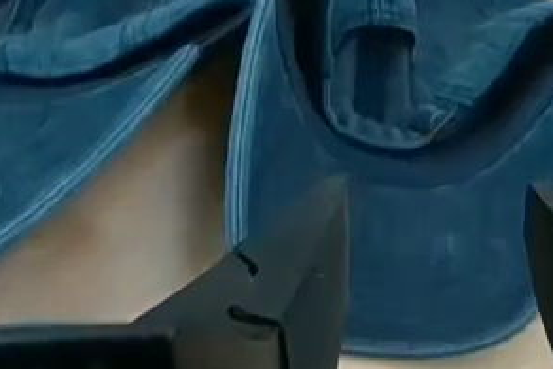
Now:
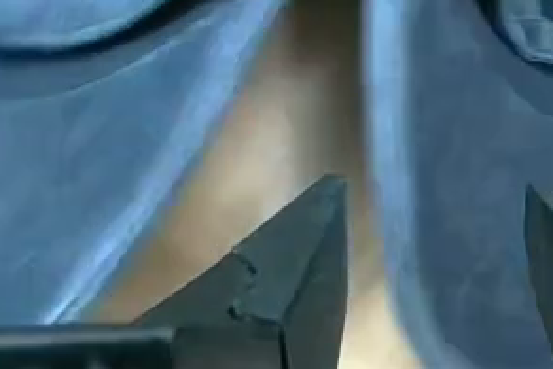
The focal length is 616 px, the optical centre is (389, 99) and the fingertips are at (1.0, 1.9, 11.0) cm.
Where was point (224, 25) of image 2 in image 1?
[152, 74]
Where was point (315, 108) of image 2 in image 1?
[195, 152]
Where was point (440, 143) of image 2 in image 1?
[269, 165]
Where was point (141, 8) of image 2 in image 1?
[101, 60]
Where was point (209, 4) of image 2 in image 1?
[144, 64]
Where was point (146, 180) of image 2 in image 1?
[81, 162]
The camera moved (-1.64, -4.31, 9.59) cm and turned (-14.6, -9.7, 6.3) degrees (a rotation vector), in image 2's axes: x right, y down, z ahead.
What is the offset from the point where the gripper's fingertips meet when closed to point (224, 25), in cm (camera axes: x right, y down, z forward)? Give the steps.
In image 1: (152, 74)
Lens distortion: small
Without the rotation = (152, 74) rotated by (14.6, 9.7, -6.3) degrees = (249, -62)
Parallax in y = -62 - 25 = -87 px
Pixels from centre = -62 - 99 = -161 px
Depth = (focal length × move down - pixels from centre × move ahead) / parallax = (616 × (-4.31) - (-161) × 9.59) / (-87) = (-2654.96 - (-1543.99)) / (-87) = -1110.97 / (-87) = 12.8 cm
Right of the camera = (x - centre x) × depth / focal length = (224 - 389) × 12.8 / 616 = -3.4 cm
Down from the camera = (y - centre y) × depth / focal length = (25 - 99) × 12.8 / 616 = -1.5 cm
Offset = (right, down, depth) - fingertips = (-3.4, -1.5, 12.8) - (1.0, 1.9, 11.0) = (-4.4, -3.4, 1.8) cm
Between the fingers? no
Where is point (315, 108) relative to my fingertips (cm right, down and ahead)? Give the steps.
In image 1: (195, 152)
Lens distortion: small
Without the rotation = (195, 152) rotated by (14.6, 9.7, -6.3) degrees = (302, 10)
Parallax in y = 10 - 108 = -98 px
Pixels from centre = 10 - 99 = -89 px
Depth = (focal length × move down - pixels from centre × move ahead) / parallax = (616 × (-4.31) - (-89) × 9.59) / (-98) = (-2654.96 - (-853.51)) / (-98) = -1801.45 / (-98) = 18.4 cm
Right of the camera = (x - centre x) × depth / focal length = (315 - 389) × 18.4 / 616 = -2.2 cm
Down from the camera = (y - centre y) × depth / focal length = (108 - 99) × 18.4 / 616 = 0.3 cm
Offset = (right, down, depth) - fingertips = (-2.2, 0.3, 18.4) - (1.0, 1.9, 11.0) = (-3.2, -1.6, 7.4) cm
Between the fingers? no
